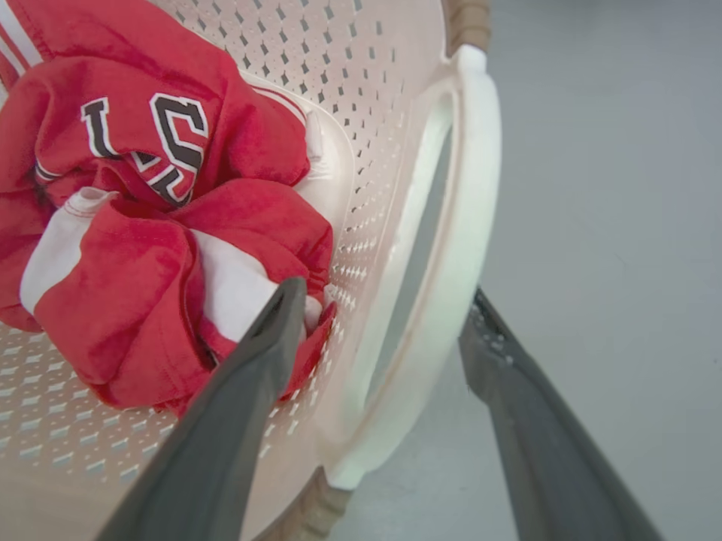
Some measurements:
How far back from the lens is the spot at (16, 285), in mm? 188 millimetres
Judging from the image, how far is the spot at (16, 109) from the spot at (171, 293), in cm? 11.3 centimetres
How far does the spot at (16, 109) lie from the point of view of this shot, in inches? 6.4 inches
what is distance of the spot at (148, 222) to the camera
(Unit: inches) 6.4 inches
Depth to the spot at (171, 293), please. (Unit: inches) 6.1 inches
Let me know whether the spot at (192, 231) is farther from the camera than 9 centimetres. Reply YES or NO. YES
